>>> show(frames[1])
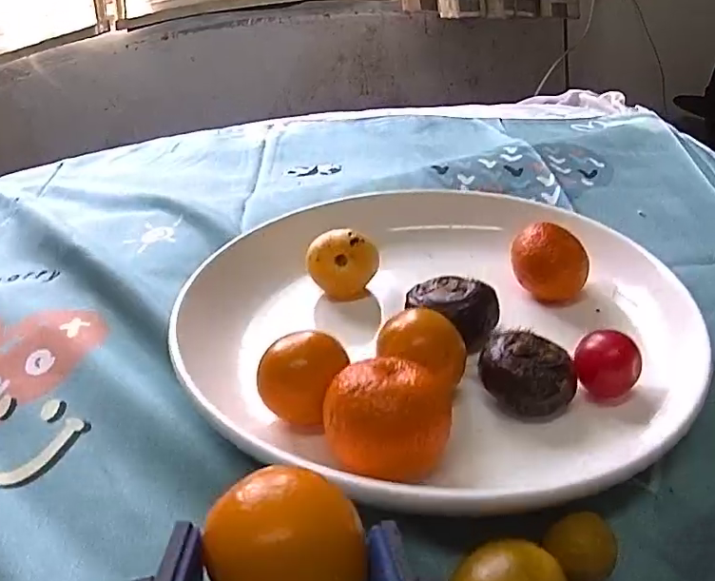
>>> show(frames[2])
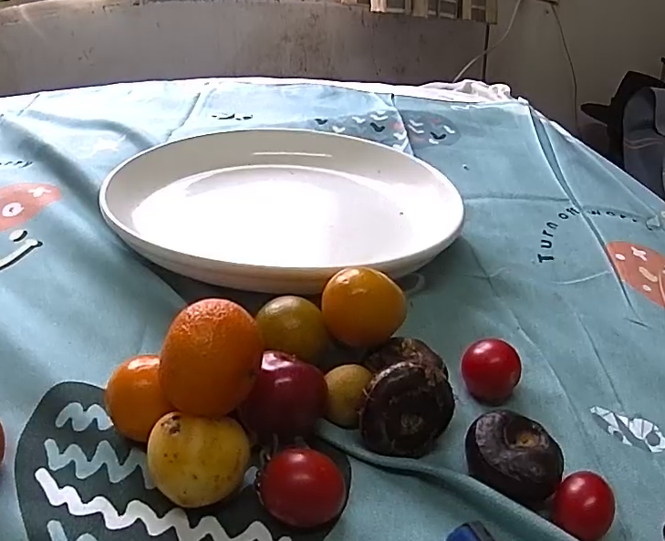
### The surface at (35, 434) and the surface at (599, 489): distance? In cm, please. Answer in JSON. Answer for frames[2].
{"answer_cm": 24.8}

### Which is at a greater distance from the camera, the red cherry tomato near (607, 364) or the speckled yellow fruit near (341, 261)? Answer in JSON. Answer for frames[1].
{"answer": "speckled yellow fruit"}

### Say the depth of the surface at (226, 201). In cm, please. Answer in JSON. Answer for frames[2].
{"answer_cm": 42.4}

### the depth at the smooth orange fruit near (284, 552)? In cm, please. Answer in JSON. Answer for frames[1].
{"answer_cm": 10.3}

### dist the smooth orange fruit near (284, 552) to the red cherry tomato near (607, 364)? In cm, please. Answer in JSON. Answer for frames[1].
{"answer_cm": 17.8}

